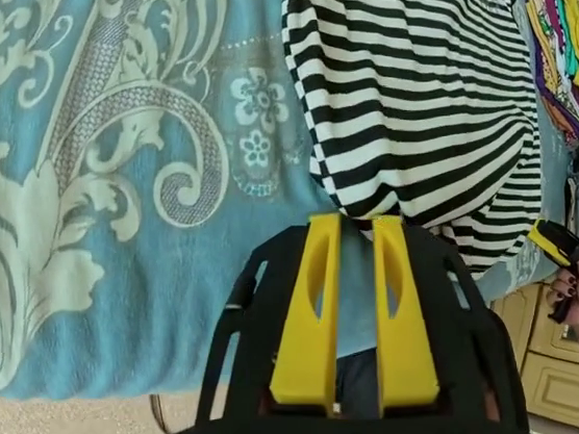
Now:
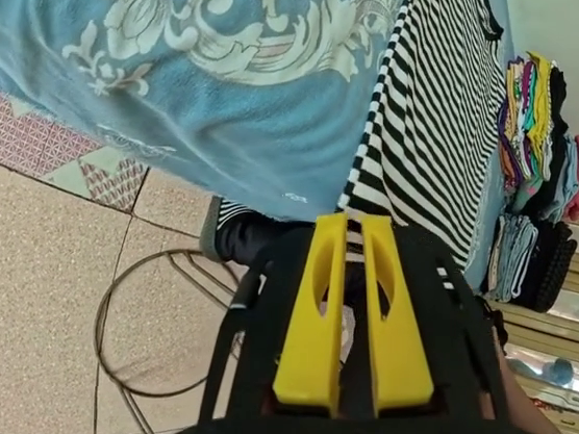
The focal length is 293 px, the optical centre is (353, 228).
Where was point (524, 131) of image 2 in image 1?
[569, 77]
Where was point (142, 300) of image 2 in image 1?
hidden
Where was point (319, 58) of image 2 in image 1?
[31, 320]
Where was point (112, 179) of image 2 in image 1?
hidden
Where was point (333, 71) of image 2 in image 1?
[60, 316]
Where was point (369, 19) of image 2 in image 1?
[103, 146]
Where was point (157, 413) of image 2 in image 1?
out of view
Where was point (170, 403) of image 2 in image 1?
out of view
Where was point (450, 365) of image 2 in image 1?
on the gripper
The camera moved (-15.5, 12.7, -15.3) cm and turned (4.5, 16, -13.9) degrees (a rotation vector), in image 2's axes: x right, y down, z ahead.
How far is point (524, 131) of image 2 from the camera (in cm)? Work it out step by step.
In image 1: (569, 77)
Lens distortion: too large to triangulate
Depth by eye: about 91.8 cm
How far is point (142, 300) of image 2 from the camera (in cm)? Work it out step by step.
In image 1: hidden, so can't triangulate
Depth by eye: about 64.2 cm
